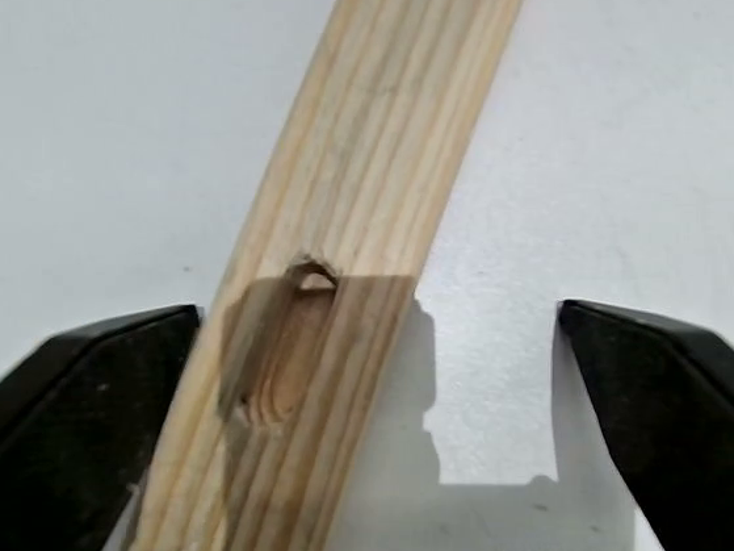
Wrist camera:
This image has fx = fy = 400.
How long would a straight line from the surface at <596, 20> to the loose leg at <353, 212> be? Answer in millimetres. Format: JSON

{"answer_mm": 90}

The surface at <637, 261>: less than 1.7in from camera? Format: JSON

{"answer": false}

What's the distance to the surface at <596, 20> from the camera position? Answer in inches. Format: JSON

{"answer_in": 4.3}

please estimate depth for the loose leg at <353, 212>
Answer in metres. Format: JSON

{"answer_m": 0.085}

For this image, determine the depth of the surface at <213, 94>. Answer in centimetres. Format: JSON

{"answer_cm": 11.1}

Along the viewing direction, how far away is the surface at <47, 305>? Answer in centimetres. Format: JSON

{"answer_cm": 10.4}

